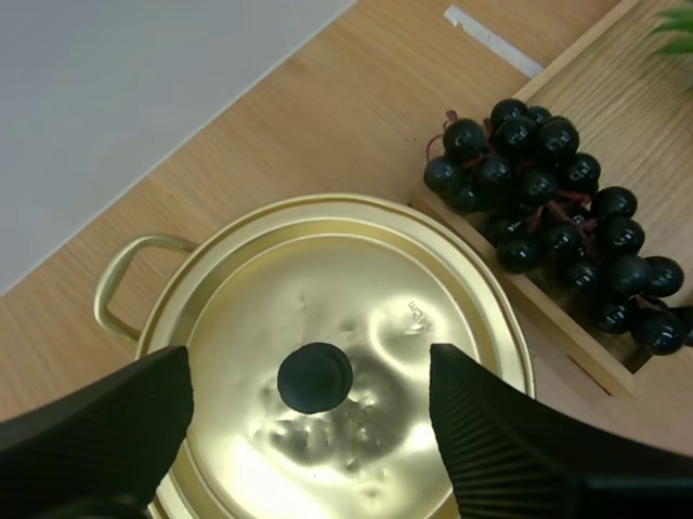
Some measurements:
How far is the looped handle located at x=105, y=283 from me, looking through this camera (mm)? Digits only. 183
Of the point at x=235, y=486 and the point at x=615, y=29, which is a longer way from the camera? point at x=615, y=29
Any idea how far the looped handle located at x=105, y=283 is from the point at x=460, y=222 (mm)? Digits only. 181
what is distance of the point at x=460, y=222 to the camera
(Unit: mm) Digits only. 239
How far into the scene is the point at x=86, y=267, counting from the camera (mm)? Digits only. 285
